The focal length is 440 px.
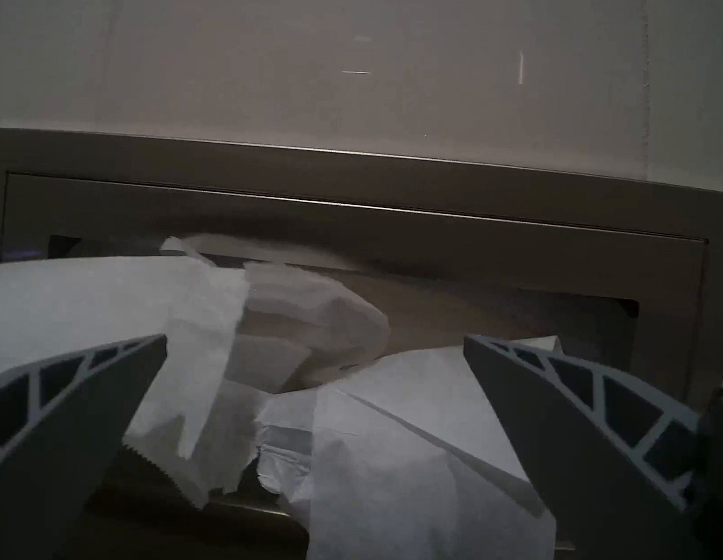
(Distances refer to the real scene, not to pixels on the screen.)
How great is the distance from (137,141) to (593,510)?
0.226 meters

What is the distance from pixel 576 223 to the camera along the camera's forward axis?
0.206 meters

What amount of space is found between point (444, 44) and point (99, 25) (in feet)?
0.614

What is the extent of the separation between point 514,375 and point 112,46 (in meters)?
0.245

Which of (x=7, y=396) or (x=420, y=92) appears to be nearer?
(x=7, y=396)

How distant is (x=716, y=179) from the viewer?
0.210 m

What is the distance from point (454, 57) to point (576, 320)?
5.85 inches

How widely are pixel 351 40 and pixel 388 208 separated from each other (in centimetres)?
8.7

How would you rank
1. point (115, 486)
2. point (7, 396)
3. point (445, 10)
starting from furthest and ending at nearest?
point (115, 486)
point (445, 10)
point (7, 396)

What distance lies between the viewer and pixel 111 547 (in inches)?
9.32

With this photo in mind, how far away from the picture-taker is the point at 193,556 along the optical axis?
0.797 feet

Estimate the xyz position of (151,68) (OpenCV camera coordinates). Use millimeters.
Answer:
(-109, -110, 203)

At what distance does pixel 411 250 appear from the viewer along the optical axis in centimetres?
20.8

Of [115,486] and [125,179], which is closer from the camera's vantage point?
[125,179]

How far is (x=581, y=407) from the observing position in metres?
0.076

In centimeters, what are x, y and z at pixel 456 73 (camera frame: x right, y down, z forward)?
(4.8, -10.0, 20.4)

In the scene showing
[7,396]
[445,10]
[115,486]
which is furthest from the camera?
[115,486]

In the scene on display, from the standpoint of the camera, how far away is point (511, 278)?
21.0 cm

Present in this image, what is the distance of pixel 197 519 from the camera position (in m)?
0.240

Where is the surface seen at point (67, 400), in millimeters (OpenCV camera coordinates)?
(-50, 22, 69)

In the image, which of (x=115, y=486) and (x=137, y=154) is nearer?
(x=137, y=154)

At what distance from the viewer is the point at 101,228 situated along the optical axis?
0.680 feet
